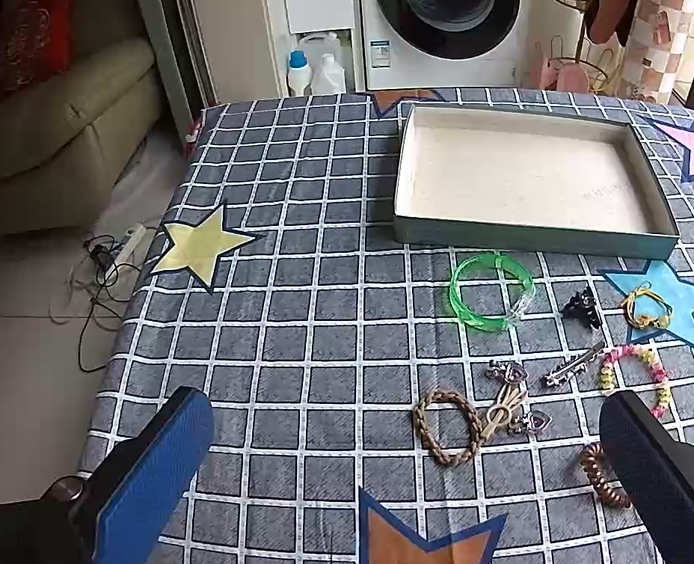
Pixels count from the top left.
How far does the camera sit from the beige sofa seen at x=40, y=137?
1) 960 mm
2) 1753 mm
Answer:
1
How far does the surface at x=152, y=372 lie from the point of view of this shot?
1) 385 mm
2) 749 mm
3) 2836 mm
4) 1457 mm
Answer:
1
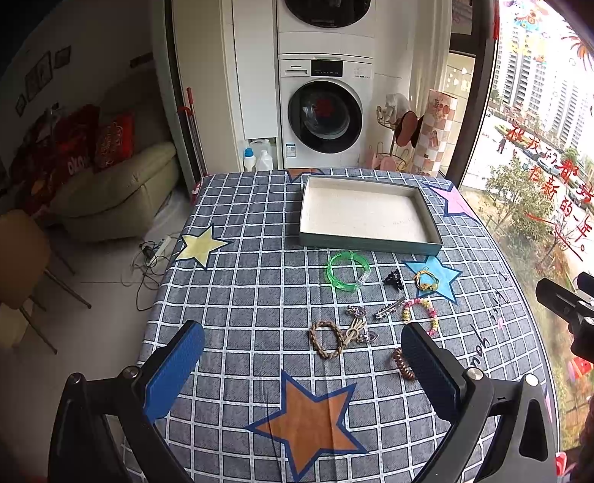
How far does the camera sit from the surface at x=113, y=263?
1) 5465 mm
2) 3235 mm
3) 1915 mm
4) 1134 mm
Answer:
4
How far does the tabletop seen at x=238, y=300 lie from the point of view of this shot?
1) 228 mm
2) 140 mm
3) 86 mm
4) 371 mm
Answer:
4
